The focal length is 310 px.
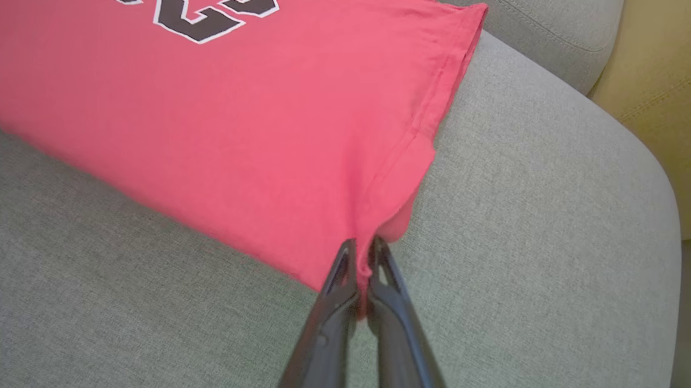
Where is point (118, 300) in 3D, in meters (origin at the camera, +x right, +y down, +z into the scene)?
(-0.119, 0.056, 0.159)

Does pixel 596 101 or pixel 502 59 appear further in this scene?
pixel 596 101

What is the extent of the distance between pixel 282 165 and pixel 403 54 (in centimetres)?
13.9

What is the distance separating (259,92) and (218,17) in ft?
0.229

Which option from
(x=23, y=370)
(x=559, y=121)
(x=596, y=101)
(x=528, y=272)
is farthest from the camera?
(x=596, y=101)

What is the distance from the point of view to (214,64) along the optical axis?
19.5 centimetres

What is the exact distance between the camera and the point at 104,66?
17.8 cm

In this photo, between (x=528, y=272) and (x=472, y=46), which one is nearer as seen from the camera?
(x=528, y=272)

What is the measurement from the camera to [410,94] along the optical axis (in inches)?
8.56

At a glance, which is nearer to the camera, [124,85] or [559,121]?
[124,85]

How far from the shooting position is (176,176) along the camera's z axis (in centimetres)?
15.8

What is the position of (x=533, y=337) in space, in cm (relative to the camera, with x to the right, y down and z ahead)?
(12.8, 9.8, 19.2)

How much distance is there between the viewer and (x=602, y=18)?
0.410 meters

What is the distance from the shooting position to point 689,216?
0.420 meters

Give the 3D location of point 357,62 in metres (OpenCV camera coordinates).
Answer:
(0.009, -0.093, 0.225)

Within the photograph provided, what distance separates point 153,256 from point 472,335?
0.640 ft

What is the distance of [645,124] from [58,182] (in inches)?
23.22

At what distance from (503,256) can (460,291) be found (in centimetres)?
4.4

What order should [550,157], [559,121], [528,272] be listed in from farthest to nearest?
1. [559,121]
2. [550,157]
3. [528,272]

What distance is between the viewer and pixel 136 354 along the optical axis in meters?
0.153

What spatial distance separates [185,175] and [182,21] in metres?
0.113

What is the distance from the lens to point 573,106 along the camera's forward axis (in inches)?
11.82

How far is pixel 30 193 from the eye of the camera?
0.549 ft
